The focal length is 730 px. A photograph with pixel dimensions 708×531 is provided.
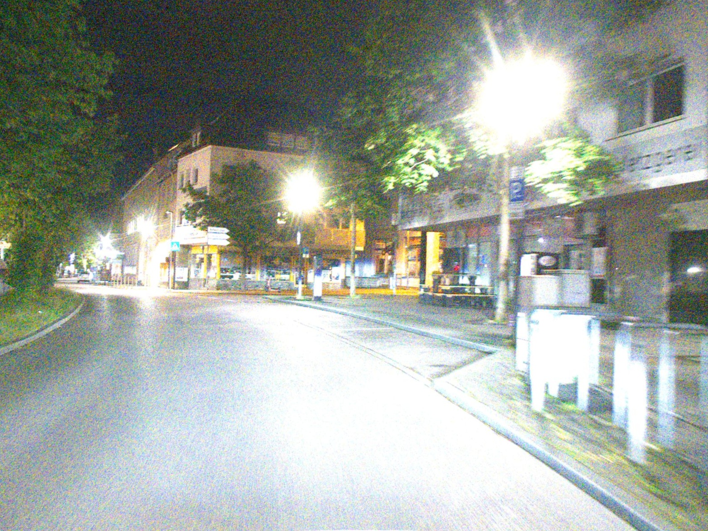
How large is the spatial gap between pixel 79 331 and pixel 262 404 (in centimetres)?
974

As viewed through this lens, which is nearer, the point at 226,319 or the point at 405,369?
the point at 405,369

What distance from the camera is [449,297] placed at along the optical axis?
26.4 m

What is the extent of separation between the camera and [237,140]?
51.9 metres

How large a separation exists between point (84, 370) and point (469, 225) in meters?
18.1

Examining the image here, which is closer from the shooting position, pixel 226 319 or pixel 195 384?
pixel 195 384

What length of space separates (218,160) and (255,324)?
33.4 metres

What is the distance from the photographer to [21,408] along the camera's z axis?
7.70 metres

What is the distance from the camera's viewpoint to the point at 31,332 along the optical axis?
49.1ft

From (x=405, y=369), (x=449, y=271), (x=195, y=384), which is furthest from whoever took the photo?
(x=449, y=271)

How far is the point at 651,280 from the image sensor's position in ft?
62.5

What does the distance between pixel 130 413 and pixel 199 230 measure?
45.9 meters

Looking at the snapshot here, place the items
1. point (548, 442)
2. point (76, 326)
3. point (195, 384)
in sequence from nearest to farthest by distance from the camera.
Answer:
point (548, 442) → point (195, 384) → point (76, 326)

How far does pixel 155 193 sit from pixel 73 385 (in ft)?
210

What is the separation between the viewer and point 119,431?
676cm

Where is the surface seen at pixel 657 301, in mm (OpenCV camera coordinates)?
(7714, 880, 18771)

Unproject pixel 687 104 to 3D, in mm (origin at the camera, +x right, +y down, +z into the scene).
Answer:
(7424, -3435, 16448)

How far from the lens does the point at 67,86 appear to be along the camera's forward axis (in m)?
14.7

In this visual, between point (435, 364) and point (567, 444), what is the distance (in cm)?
568

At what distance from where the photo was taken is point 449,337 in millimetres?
14915

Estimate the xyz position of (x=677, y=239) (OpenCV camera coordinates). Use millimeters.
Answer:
(7792, -594, 17815)

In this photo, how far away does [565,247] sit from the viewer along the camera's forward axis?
75.9 feet
